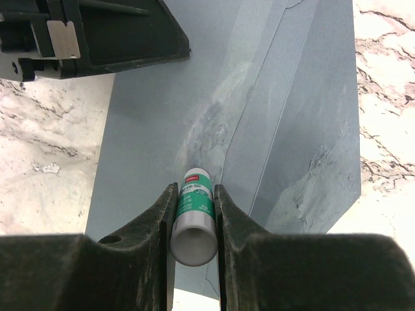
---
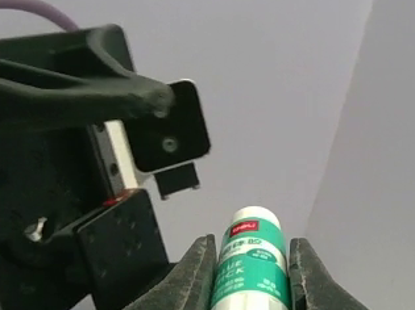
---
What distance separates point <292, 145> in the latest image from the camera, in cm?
85.8 centimeters.
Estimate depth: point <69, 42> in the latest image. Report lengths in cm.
19.5 centimeters.
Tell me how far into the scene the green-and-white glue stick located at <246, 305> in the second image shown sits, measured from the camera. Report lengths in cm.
10.3 centimeters.
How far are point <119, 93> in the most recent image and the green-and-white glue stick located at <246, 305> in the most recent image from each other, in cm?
5.4 centimeters.
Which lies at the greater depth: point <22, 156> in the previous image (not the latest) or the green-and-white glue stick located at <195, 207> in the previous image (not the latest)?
Point <22, 156> in the previous image (not the latest).
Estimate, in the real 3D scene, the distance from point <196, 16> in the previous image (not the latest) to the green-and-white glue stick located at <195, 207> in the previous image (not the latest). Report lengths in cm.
11.7 centimeters.
